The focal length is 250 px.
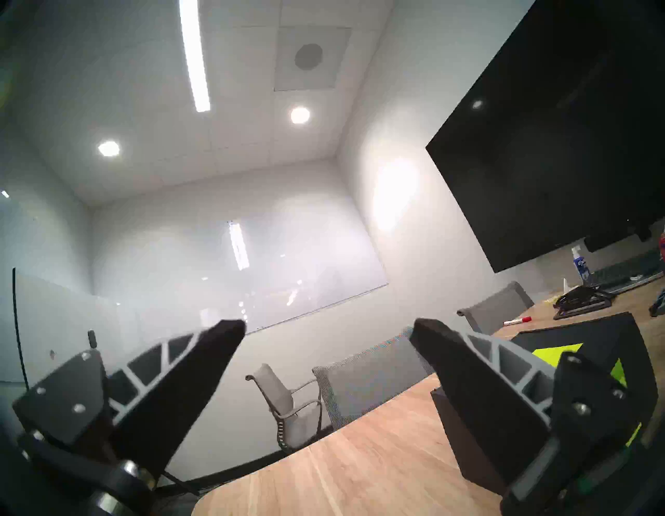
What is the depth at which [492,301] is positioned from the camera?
1173mm

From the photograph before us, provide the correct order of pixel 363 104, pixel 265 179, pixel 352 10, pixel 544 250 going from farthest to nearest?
pixel 265 179, pixel 363 104, pixel 352 10, pixel 544 250

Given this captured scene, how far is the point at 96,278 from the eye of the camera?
7.071 ft

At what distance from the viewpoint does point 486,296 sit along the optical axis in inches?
65.85

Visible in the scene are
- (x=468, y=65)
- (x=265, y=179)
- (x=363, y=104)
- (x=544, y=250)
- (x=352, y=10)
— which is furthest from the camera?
(x=265, y=179)

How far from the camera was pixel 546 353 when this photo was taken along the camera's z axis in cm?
29.2

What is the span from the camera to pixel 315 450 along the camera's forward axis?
0.622 metres

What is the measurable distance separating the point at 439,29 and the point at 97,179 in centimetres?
315.5

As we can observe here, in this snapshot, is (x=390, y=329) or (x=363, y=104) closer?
(x=363, y=104)

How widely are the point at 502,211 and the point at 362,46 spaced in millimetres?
1785

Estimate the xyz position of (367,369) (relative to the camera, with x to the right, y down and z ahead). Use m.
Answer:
(0.139, 0.425, 0.922)

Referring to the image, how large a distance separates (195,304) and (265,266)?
30.14 inches

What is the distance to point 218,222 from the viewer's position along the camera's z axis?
265.8cm

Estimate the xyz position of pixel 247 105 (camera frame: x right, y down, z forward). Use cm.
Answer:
(-74.6, -133.4, 212.3)

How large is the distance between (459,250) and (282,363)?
1.823 metres

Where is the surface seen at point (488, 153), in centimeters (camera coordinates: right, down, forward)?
(85.1, -55.0, 126.5)

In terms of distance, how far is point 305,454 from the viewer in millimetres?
611

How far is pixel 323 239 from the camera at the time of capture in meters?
2.871

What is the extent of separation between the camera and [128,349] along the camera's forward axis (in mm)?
2039

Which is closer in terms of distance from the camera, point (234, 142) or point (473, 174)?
point (473, 174)

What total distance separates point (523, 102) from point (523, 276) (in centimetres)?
95.8

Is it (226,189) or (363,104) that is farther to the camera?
(226,189)

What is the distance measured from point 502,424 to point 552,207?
1416 millimetres
